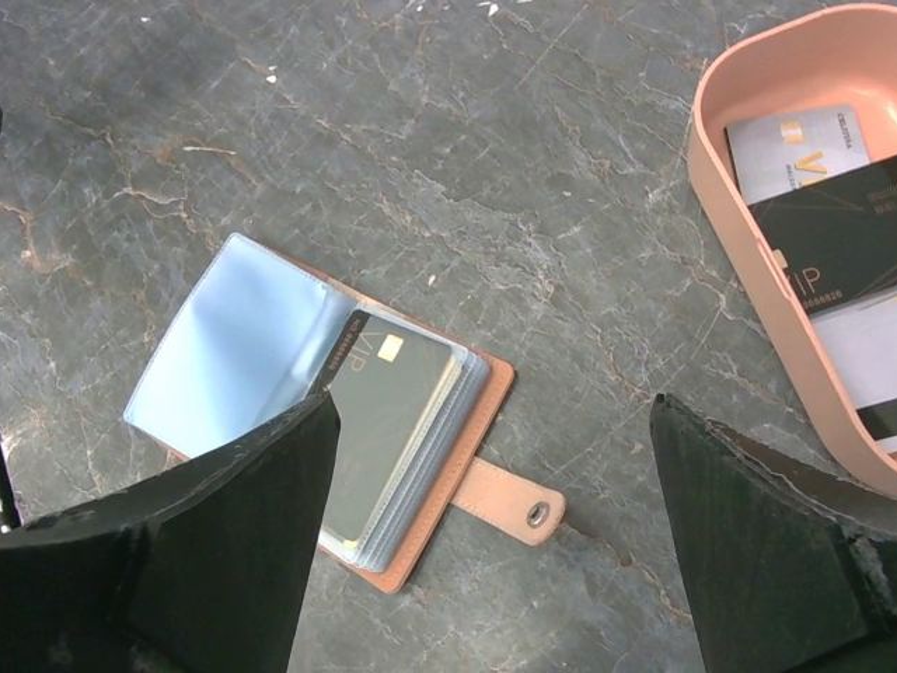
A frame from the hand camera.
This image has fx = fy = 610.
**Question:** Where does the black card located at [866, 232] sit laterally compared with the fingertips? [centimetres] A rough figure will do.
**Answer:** right: 15 centimetres

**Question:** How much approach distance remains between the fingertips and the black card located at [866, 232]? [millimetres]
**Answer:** 106 millimetres

